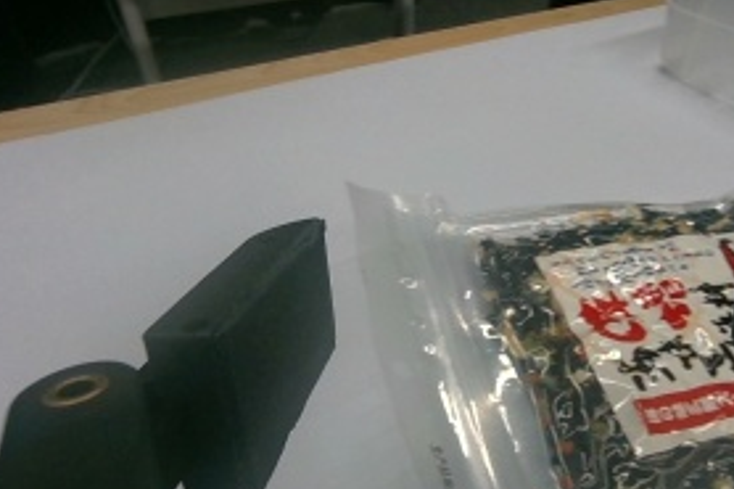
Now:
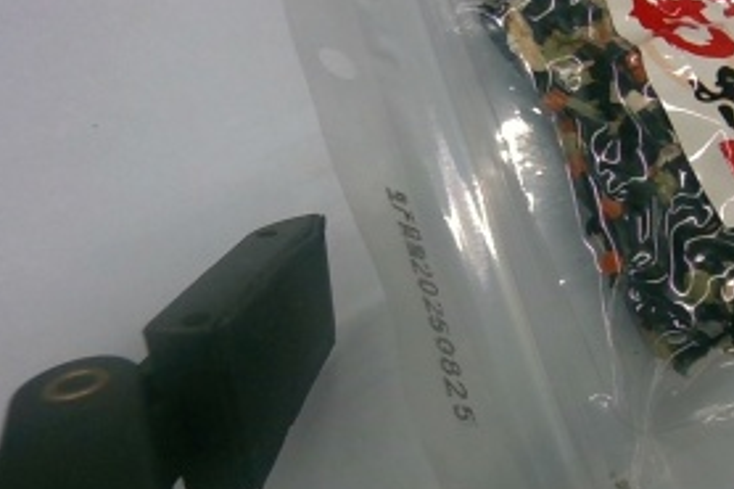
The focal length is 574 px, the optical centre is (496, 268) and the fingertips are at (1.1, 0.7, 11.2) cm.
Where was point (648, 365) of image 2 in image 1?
out of view
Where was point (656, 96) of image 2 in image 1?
[593, 372]
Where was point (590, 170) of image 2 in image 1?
[552, 423]
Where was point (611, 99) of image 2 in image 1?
[565, 375]
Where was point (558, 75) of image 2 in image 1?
[533, 360]
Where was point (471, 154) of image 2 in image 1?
[479, 415]
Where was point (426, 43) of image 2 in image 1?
[449, 341]
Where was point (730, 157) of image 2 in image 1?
[639, 409]
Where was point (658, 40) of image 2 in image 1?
[595, 333]
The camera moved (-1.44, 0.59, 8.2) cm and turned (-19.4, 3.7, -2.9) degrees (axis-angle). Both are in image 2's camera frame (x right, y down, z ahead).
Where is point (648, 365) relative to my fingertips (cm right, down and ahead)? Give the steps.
Same point in image 1: out of view, so can't triangulate
Depth ≈ 11.5 cm
Right of the camera = (x − centre x) × depth ÷ focal length = (648 − 496) × 11.5 ÷ 574 = 3.0 cm
Down from the camera = (y − centre y) × depth ÷ focal length = (365 − 268) × 11.5 ÷ 574 = 1.9 cm
From the fingertips = (right, down, depth) − fingertips = (3.0, 1.9, 11.5) − (1.1, 0.7, 11.2) = (1.9, 1.2, 0.3) cm
Would the fingertips close on that exact spot? maybe
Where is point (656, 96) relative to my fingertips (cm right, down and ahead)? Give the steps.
Same point in image 1: (593, 372)
Lens distortion: small
Without the rotation = (593, 372) rotated by (19.4, -3.7, 2.9) degrees = (554, 180)
Parallax in x = 554 − 656 = -102 px
Pixels from centre = 554 − 496 = 58 px
Depth = (focal length × move right − pixels from centre × move ahead) ÷ parallax = (574 × (-1.44) − 58 × 8.2) ÷ (-102) = (-826.56 − 475.6) ÷ (-102) = -1302.16 ÷ (-102) = 12.8 cm
Right of the camera = (x − centre x) × depth ÷ focal length = (656 − 496) × 12.8 ÷ 574 = 3.6 cm
Down from the camera = (y − centre y) × depth ÷ focal length = (96 − 268) × 12.8 ÷ 574 = -3.8 cm
From the fingertips = (right, down, depth) − fingertips = (3.6, -3.8, 12.8) − (1.1, 0.7, 11.2) = (2.5, -4.5, 1.6) cm
Would the fingertips close on that exact spot? no
